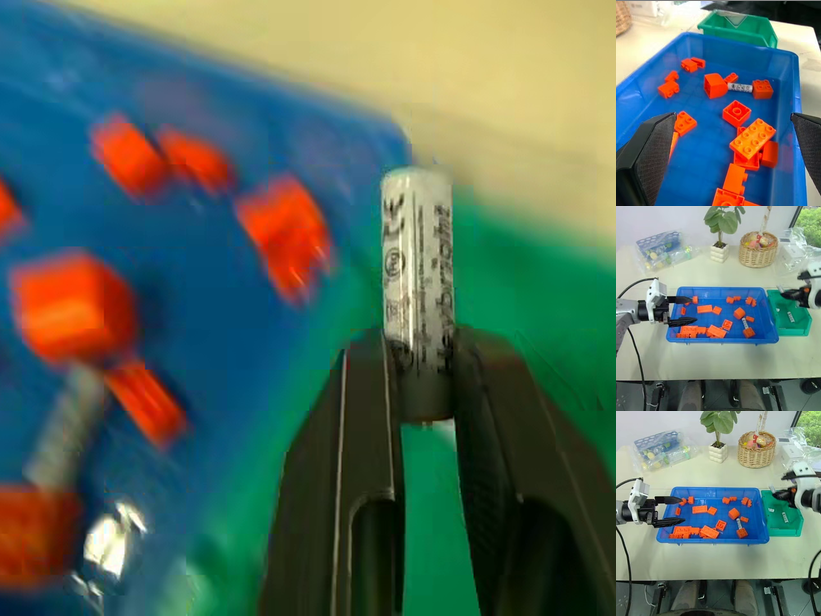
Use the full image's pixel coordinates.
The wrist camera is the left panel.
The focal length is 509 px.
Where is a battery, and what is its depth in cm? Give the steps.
Location: (415, 275)
Edges: (416, 168), (421, 422)
Apparent size = √((421 − 416)² + (422 − 168)²) = 254 px
Physical size ≈ 4.9 cm
Depth = focal length × physical size / apparent size = 509 × 4.9 / 254 = 9.8 cm
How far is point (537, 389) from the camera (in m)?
0.070
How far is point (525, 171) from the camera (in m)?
0.246
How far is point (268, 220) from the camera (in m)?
0.225
